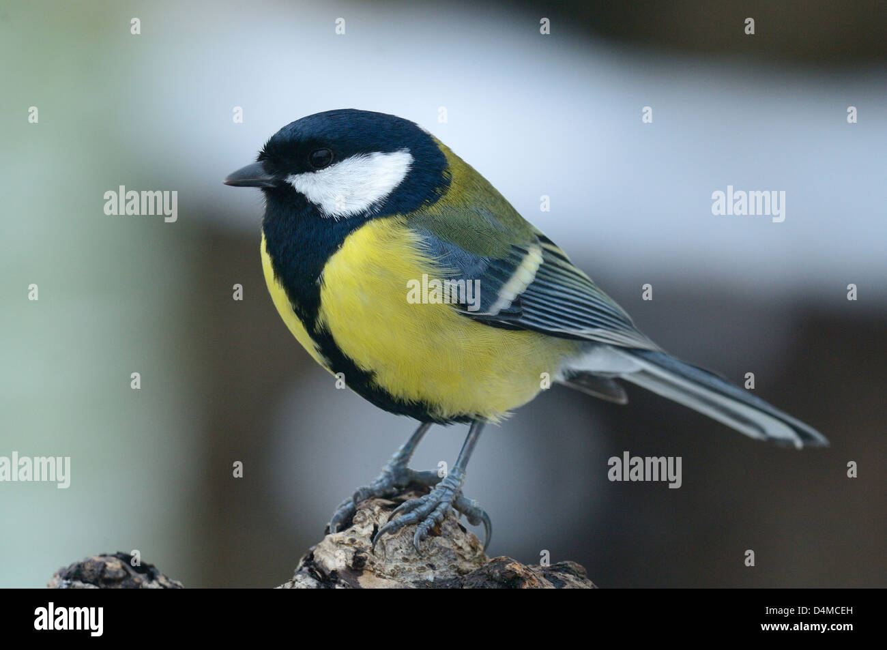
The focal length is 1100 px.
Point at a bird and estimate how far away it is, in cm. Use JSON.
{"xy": [445, 303], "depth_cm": 22.2}
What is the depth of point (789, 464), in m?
0.299
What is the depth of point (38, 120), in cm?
31.4
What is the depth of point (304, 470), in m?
0.290
